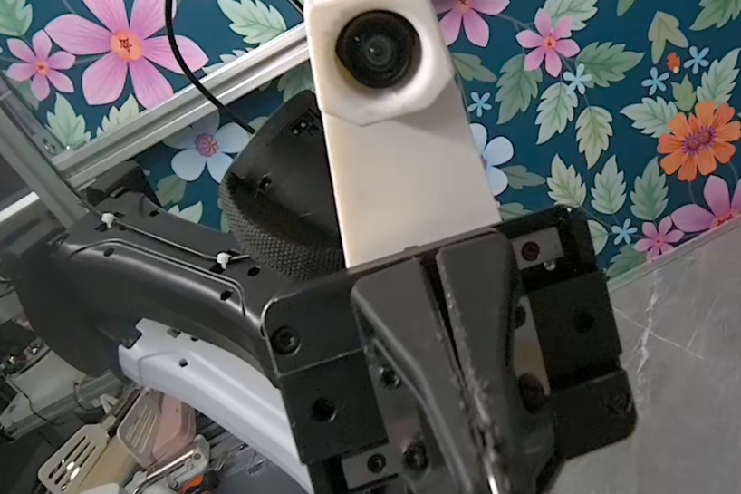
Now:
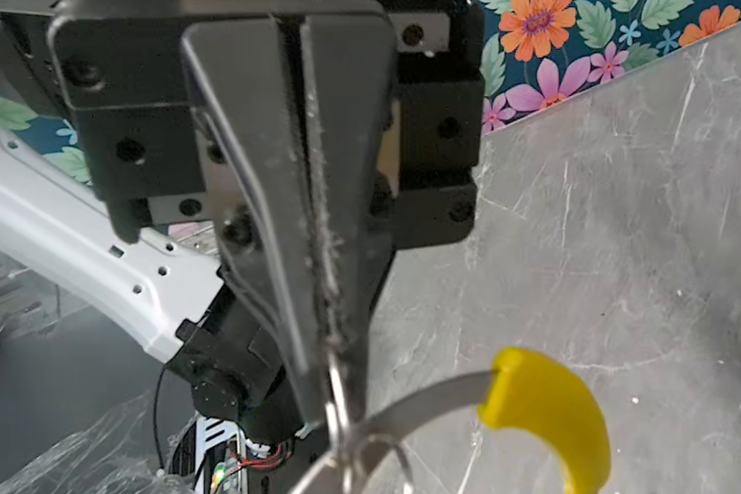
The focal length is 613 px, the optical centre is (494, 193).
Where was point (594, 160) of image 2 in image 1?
out of view
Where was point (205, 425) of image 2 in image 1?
out of view
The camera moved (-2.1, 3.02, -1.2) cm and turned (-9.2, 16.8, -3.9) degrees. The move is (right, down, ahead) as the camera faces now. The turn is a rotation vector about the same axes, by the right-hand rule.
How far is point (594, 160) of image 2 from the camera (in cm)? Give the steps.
In image 1: out of view, so can't triangulate
Estimated depth ≈ 67.5 cm
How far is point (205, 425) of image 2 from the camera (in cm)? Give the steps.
In image 1: out of view, so can't triangulate
Estimated depth ≈ 51.8 cm
